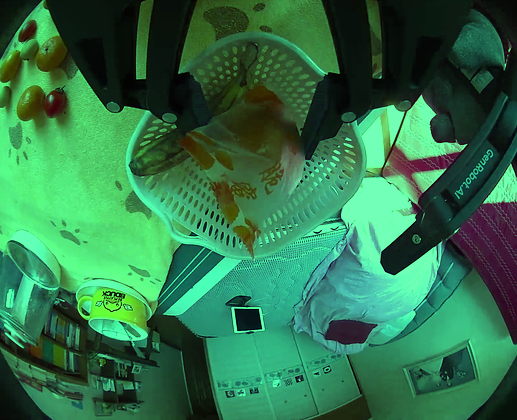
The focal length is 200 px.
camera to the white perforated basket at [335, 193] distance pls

18.2 cm

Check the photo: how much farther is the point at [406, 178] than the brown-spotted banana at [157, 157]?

94.8 cm

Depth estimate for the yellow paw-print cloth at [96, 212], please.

19.8 cm

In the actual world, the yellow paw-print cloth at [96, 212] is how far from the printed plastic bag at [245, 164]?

24.4 cm

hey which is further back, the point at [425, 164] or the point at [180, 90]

The point at [425, 164]

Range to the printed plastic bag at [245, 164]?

7.9 cm

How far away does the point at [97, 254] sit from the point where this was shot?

24.0 cm

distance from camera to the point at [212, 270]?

35.5 cm

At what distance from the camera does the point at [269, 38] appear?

8.8 cm

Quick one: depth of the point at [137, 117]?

15.6 cm

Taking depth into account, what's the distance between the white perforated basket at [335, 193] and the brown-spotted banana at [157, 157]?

15.9 cm

